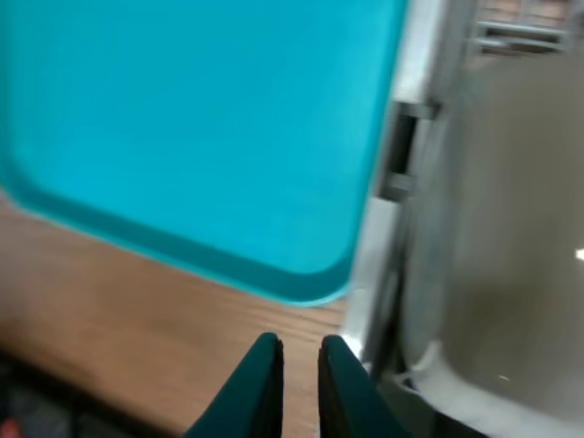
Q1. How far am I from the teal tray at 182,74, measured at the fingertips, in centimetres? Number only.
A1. 21.6

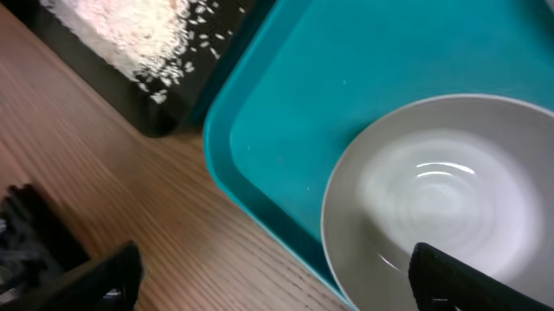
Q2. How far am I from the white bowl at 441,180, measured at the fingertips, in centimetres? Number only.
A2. 11.9

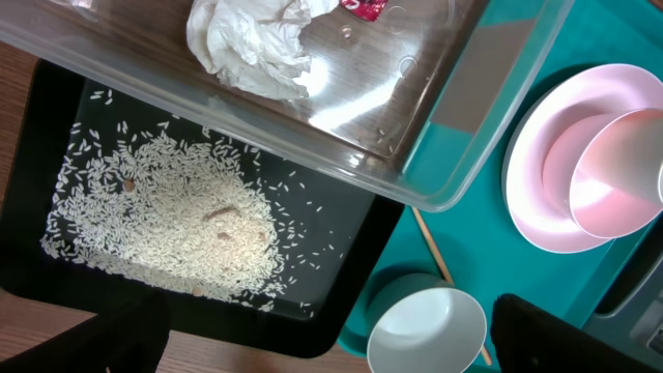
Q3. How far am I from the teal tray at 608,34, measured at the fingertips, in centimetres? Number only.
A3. 37.7

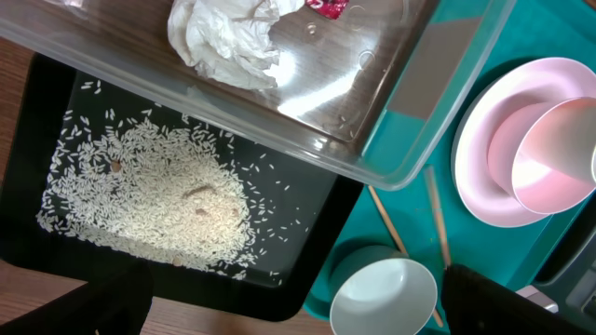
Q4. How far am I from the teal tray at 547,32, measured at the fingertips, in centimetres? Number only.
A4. 37.7

